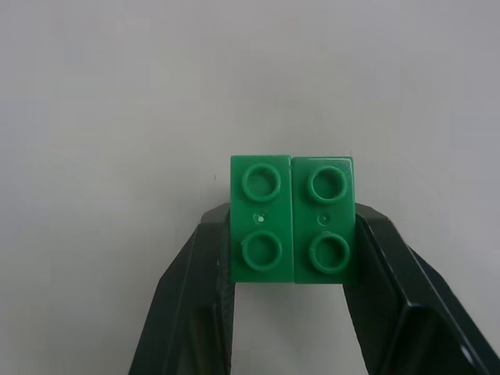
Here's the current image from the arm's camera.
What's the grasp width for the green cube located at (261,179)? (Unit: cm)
1.6 cm
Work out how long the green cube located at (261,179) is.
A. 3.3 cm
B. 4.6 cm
A. 3.3 cm
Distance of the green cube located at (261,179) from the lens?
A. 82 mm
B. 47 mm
A. 82 mm
